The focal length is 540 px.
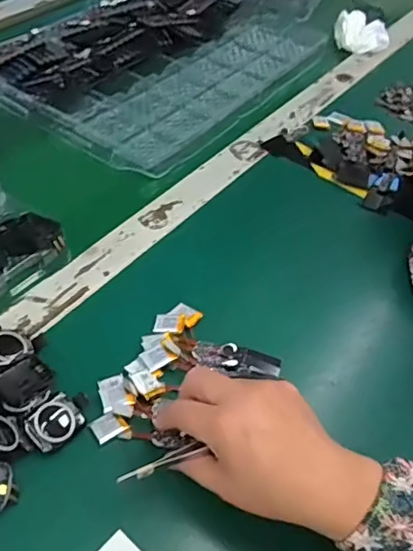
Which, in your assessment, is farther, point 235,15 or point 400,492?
point 235,15

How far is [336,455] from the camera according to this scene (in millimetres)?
319

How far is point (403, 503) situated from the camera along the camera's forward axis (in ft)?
1.001

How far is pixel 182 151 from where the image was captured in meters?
0.646

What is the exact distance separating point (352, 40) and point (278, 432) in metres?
0.739

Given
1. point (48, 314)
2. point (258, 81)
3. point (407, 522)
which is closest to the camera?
point (407, 522)

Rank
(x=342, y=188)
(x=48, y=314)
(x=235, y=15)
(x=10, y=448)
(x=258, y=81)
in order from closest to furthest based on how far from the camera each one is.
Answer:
(x=10, y=448)
(x=48, y=314)
(x=342, y=188)
(x=258, y=81)
(x=235, y=15)

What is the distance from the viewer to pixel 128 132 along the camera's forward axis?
2.136 ft

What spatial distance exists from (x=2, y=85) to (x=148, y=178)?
0.223 m

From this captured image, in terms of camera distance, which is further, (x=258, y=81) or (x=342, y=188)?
(x=258, y=81)

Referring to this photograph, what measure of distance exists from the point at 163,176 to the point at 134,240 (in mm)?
120

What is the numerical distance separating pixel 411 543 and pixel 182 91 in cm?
60.8

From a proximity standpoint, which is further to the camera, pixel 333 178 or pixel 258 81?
pixel 258 81

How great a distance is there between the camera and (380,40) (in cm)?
87.7

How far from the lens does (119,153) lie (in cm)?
61.3

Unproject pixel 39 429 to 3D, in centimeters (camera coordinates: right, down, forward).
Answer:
(-11.6, 10.7, 35.1)

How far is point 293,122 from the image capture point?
0.717m

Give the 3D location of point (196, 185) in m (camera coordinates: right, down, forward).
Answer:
(-0.013, -0.093, 0.593)

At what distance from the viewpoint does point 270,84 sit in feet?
2.568

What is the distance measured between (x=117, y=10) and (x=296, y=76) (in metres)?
0.280

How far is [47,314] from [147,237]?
0.441 ft

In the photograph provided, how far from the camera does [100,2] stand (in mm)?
840

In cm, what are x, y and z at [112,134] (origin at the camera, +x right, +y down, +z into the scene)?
(-11.1, -16.0, 63.8)
